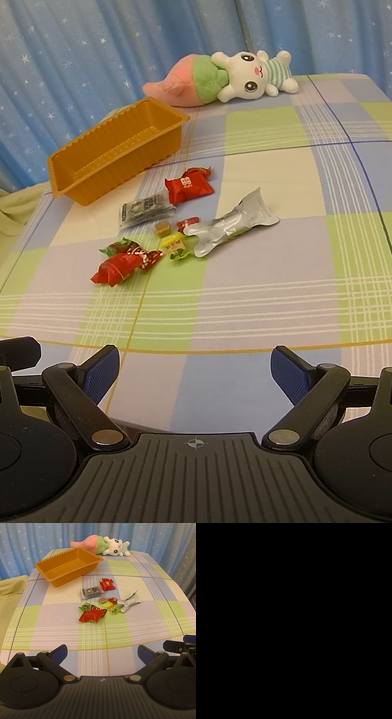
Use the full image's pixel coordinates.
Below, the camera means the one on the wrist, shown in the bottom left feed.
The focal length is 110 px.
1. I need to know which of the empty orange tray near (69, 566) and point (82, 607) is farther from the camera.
The empty orange tray near (69, 566).
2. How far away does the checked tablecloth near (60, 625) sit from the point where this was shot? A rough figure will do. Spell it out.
Thirty-three centimetres.
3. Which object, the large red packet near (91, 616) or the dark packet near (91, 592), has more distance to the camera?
The dark packet.
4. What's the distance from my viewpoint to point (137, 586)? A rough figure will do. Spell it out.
Forty-seven centimetres.
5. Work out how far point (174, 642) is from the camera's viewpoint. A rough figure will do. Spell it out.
Fifteen centimetres.
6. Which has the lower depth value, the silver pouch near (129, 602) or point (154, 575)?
The silver pouch near (129, 602).
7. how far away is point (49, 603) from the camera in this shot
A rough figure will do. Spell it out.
Thirty-nine centimetres.
